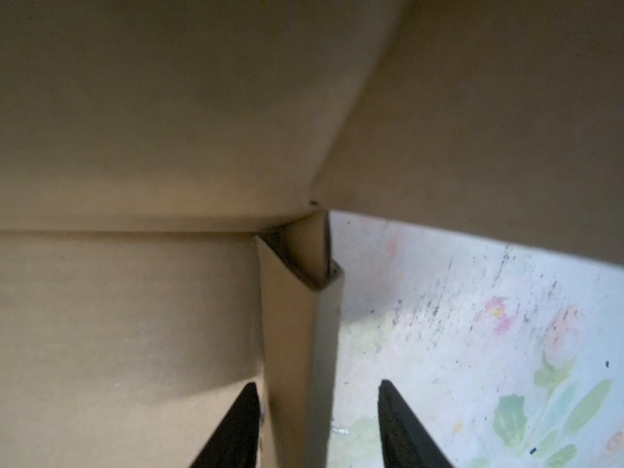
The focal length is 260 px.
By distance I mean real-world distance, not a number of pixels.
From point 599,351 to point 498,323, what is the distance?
116 millimetres

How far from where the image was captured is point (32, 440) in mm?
89

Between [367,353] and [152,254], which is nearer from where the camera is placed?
[152,254]

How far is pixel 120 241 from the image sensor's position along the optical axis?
0.085 meters

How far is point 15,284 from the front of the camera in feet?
0.260

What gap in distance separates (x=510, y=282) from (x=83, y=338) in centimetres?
19.3

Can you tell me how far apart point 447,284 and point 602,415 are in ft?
0.744

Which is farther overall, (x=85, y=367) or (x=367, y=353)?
(x=367, y=353)

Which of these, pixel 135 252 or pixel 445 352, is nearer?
pixel 135 252

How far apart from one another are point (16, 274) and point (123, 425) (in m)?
0.061

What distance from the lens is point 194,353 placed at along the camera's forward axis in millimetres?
99

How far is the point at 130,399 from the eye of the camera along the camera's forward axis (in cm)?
9.6

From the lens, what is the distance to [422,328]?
5.13 inches

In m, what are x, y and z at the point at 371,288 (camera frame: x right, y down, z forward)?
(0.027, 0.023, 0.116)

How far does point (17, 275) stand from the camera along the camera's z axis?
0.260 feet

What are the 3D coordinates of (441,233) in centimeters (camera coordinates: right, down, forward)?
(6.0, 0.0, 12.1)

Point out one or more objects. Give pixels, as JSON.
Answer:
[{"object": "doubled-over wall", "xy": [299, 324]}]

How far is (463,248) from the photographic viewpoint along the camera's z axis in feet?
0.416
